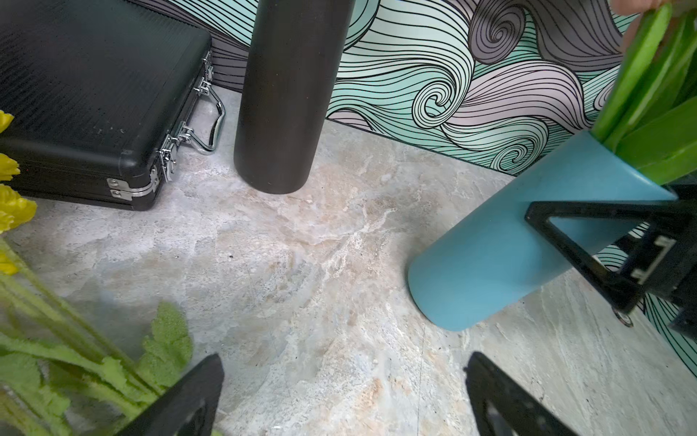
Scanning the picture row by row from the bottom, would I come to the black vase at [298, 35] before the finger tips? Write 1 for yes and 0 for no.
0
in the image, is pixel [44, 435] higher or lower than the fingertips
lower
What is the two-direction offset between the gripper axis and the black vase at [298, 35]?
3.8 cm to the left, 12.7 cm up
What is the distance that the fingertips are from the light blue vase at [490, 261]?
19.2 cm
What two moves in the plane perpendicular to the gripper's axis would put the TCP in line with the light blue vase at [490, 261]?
13.7 cm to the right, 4.6 cm down
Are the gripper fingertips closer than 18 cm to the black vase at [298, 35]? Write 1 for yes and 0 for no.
0
